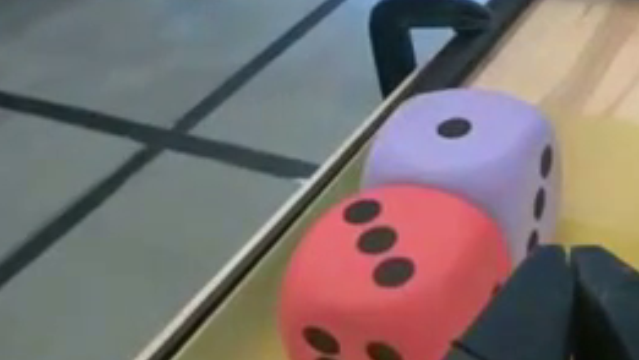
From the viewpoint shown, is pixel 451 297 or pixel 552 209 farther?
pixel 552 209

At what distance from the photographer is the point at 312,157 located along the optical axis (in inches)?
81.67

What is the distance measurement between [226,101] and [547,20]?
1869mm

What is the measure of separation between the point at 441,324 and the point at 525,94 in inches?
10.81

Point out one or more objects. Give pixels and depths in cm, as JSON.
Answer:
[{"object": "red die", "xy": [392, 297], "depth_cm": 30.4}]

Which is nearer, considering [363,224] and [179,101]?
[363,224]

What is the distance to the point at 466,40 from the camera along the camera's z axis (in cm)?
58.0

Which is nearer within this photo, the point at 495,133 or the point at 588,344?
the point at 588,344

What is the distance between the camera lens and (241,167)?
212.7 centimetres

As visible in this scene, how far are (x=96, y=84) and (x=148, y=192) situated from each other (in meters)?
0.702

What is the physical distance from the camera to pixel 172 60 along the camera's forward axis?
2723 mm

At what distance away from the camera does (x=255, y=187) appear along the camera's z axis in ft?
6.693

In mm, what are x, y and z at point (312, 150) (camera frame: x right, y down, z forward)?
(-11, -77, 2106)

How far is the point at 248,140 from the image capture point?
7.268 feet

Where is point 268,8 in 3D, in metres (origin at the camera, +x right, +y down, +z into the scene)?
(-0.170, -0.605, 2.879)

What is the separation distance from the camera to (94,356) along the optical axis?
1.722 meters

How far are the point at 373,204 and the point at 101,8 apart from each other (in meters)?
3.044

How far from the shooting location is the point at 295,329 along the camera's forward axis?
0.335m
